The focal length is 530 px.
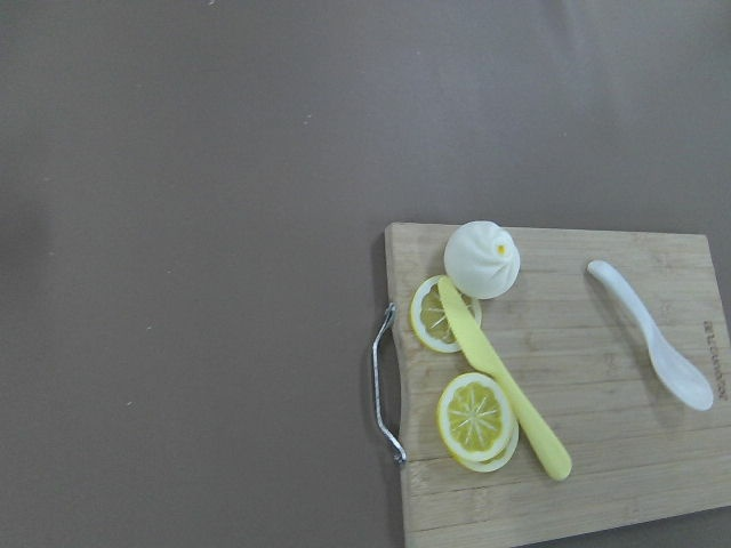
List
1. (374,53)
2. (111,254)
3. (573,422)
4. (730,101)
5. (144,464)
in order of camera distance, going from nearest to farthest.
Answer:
(144,464), (111,254), (573,422), (374,53), (730,101)

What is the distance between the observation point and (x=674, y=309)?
0.474m

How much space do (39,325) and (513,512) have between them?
0.339 metres

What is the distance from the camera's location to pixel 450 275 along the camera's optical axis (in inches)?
15.59

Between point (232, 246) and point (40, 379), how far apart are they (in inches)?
5.64

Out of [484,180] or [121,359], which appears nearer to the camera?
[121,359]

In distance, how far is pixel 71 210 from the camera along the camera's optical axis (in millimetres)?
348

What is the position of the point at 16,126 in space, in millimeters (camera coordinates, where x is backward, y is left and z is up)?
(-351, 232, 101)

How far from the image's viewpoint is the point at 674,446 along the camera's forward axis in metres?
0.437

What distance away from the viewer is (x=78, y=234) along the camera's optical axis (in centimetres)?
34.6

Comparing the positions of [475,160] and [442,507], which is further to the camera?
[475,160]

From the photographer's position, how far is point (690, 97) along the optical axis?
57.8 centimetres

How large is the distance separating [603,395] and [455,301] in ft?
0.490

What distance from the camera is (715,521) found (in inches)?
17.56

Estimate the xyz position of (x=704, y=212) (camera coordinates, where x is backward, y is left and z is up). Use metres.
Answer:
(-0.538, -0.343, 0.065)

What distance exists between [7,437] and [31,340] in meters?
0.057

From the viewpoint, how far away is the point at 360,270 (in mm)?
403

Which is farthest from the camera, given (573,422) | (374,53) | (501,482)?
(374,53)

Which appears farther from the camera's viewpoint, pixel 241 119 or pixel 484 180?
pixel 484 180

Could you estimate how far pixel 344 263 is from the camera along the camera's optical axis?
400 millimetres

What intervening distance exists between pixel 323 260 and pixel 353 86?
6.18 inches

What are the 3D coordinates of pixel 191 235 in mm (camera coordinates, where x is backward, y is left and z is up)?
(-369, 121, 29)

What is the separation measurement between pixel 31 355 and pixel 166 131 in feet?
0.573
